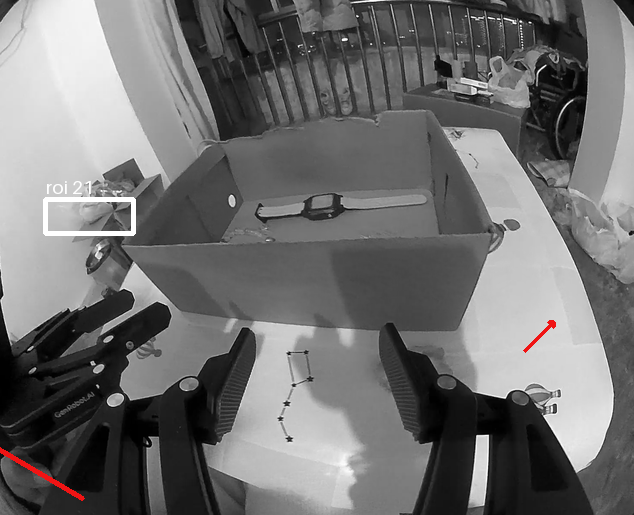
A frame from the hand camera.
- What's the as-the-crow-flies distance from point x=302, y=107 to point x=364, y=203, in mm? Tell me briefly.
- Roughly 2252 mm in a straight line.
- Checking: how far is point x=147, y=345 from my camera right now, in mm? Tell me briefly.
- Looks like 265 mm.
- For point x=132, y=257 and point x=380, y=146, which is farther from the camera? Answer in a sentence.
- That would be point x=380, y=146.
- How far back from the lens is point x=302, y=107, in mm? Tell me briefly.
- 2167 mm or so.
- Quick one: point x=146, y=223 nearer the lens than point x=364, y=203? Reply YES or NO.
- YES
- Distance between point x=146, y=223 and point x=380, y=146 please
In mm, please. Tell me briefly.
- About 287 mm apart.
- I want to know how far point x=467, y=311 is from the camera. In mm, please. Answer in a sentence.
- It's about 210 mm away.
